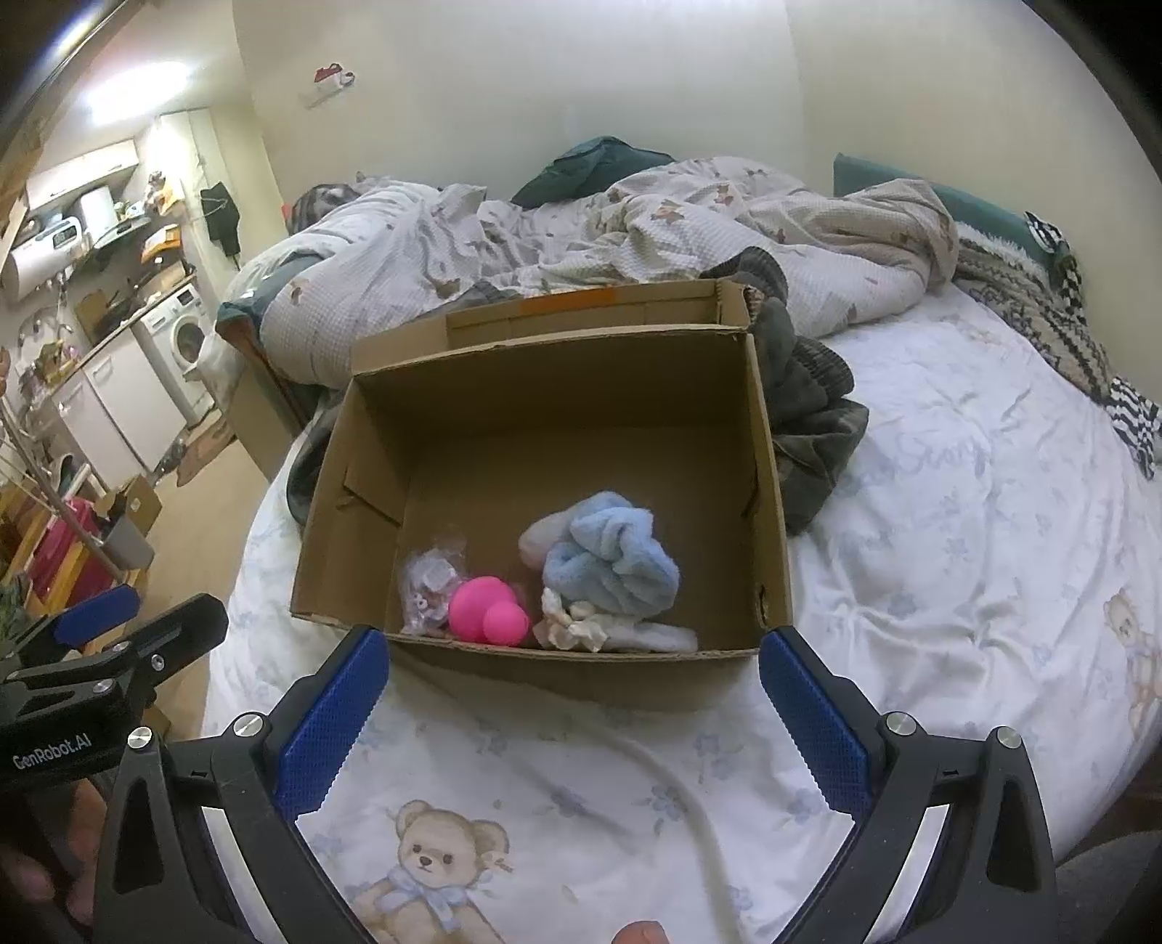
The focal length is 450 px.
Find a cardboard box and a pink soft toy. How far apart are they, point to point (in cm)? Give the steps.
Cardboard box: pixel (481, 421), depth ≈ 35.2 cm
Pink soft toy: pixel (481, 611), depth ≈ 26.1 cm
Difference in the image plane ≈ 13.3 cm
Depth difference = 35.2 - 26.1 = 9.1 cm
Straight-line distance = √(difference in the image plane² + depth difference²) = √(13.3² + 9.1²) = 16.1 cm
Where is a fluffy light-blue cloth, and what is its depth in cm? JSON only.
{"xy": [607, 562], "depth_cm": 25.2}
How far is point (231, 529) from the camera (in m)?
1.201
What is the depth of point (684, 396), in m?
0.303
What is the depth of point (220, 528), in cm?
122.5
